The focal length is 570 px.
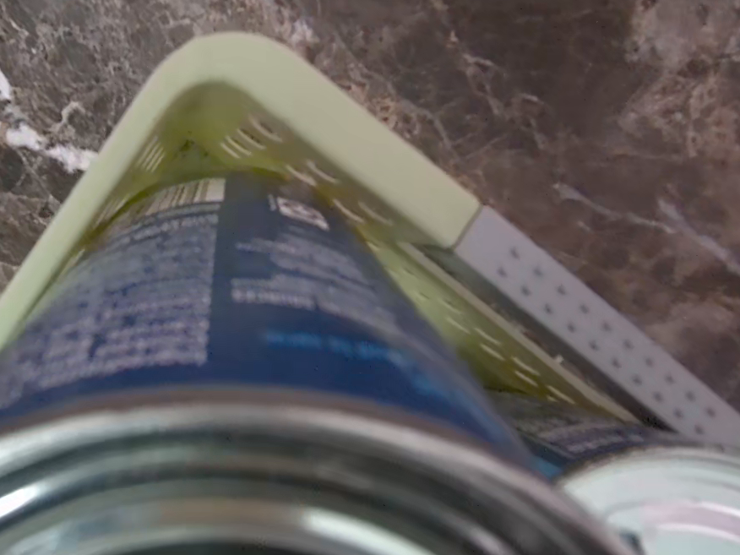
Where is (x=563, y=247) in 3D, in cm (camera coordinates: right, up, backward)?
(6.3, 1.0, -22.6)

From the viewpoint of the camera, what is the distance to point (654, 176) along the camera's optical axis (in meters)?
0.23

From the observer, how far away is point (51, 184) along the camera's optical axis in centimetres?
16.4

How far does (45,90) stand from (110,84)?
0.069 feet

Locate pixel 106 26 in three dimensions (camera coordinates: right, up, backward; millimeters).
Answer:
(-81, 73, -160)

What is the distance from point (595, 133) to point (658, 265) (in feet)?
0.17

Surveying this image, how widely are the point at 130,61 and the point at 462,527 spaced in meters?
0.16

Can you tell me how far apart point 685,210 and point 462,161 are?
8.3cm

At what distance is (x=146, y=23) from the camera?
0.16 m

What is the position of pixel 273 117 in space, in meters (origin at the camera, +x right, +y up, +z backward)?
(-0.017, 0.027, -0.099)

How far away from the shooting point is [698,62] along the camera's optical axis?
0.741ft

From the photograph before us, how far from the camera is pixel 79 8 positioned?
0.511 feet

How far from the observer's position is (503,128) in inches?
8.24

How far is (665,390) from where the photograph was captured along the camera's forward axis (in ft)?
0.46

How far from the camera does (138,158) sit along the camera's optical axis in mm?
95

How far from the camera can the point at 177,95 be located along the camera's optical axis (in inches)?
3.64
